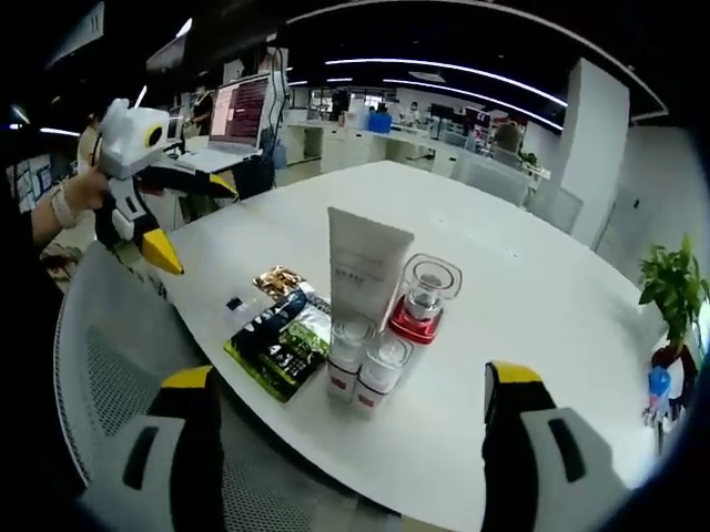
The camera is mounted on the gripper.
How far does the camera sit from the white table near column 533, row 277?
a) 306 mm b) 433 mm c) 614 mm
b

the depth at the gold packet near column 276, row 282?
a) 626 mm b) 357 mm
b

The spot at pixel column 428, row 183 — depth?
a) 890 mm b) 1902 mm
a

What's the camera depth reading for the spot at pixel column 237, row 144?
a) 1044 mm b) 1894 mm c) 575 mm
c

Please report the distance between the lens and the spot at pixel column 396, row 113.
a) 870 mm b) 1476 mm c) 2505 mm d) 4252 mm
d

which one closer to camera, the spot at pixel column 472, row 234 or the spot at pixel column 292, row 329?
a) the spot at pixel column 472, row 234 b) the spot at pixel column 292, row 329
b

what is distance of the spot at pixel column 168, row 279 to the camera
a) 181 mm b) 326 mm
b

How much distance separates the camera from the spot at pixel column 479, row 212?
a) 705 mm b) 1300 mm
a

